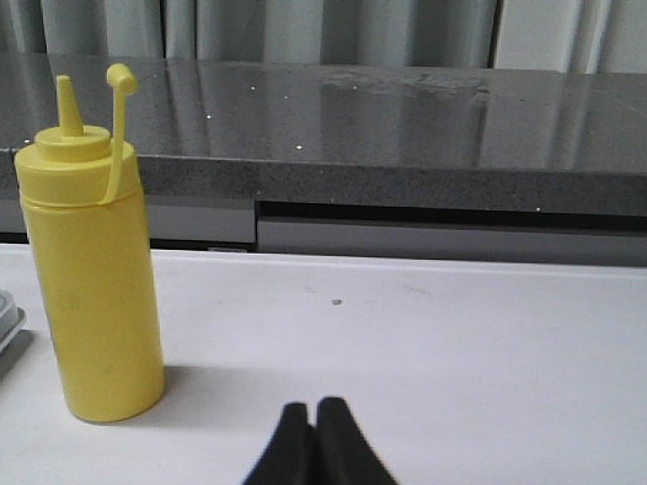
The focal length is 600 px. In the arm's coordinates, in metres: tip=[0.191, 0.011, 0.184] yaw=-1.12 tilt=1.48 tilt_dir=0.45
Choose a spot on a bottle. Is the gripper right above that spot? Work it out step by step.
Bottle: at (92, 296)
Where the gripper would land: below the image
Error right in the image ≈ -0.125 m
Error up in the image ≈ 0.203 m
Image right, in the arm's axes = (cos(yaw), sin(yaw)) = (cos(-1.12), sin(-1.12)) = (0.436, -0.900)
Image up, in the arm's axes = (-sin(yaw), cos(yaw)) = (0.900, 0.436)
Move = error right × image right + error up × image up = -0.125 × (0.436, -0.900) + 0.203 × (0.900, 0.436) = (0.128, 0.201) m
New position = tip + move = (0.191, 0.011) + (0.128, 0.201) = (0.319, 0.212) m
Distance to move = √(0.128² + 0.201²) = 0.238 m
Lined up (within 0.02 m)? 0.238 ≥ 0.02, so no
